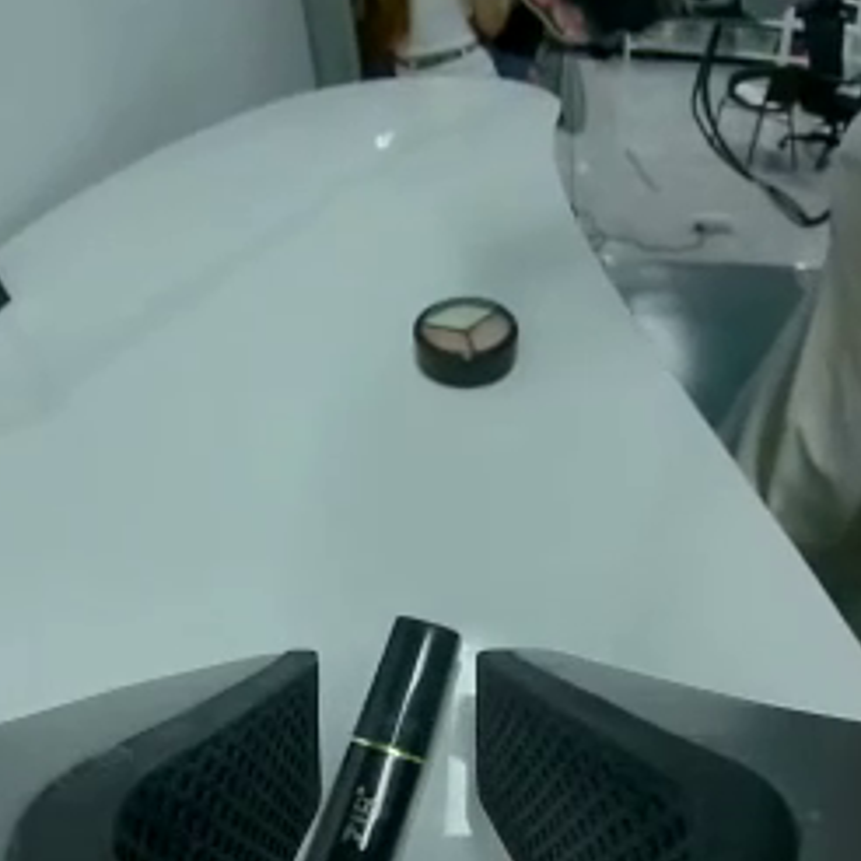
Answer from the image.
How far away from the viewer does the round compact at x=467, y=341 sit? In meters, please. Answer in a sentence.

From the viewpoint of this photo, the round compact at x=467, y=341 is 0.236 m away.

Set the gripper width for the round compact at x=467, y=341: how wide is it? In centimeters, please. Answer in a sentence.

The round compact at x=467, y=341 is roughly 4.6 cm across.

